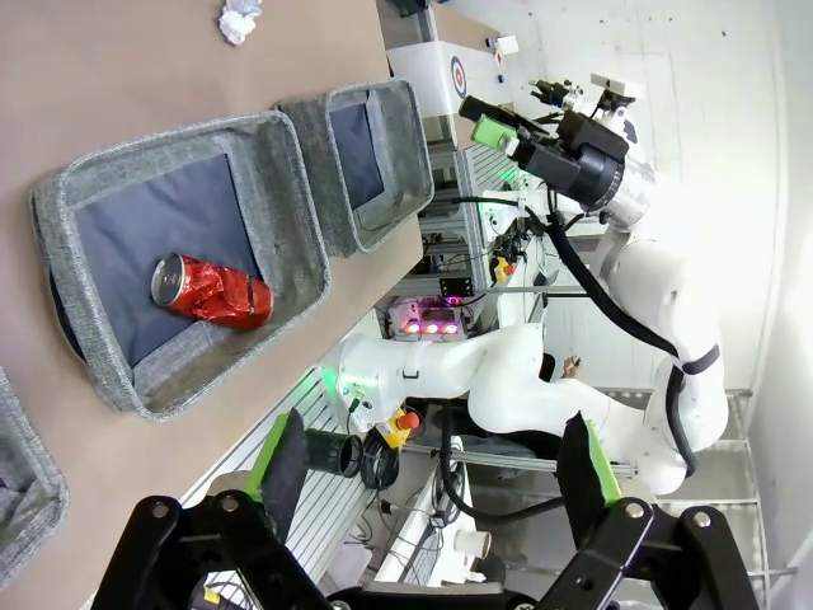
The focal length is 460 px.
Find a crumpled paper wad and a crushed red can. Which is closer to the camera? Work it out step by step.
Crumpled paper wad: pixel (238, 19), depth ≈ 50.5 cm
Crushed red can: pixel (212, 290), depth ≈ 45.6 cm
Depths: 45.6 < 50.5
Closer to the camera: crushed red can
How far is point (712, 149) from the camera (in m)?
2.18
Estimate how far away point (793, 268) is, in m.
2.15
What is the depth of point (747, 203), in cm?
223.1
